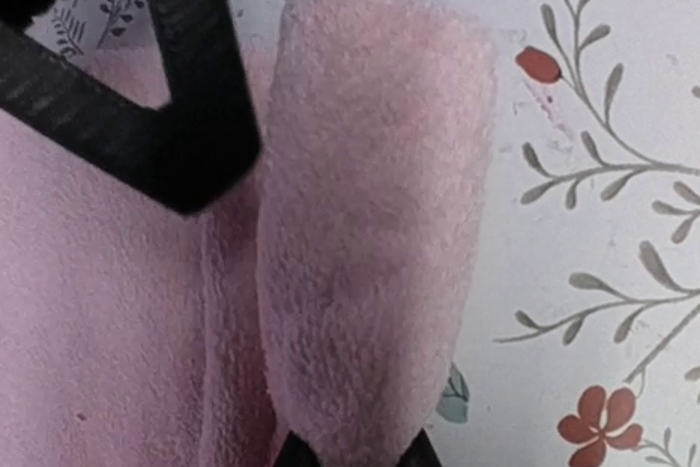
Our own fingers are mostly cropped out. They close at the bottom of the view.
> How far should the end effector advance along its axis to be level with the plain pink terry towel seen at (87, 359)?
3 centimetres
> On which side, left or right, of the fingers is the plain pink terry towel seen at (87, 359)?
Left
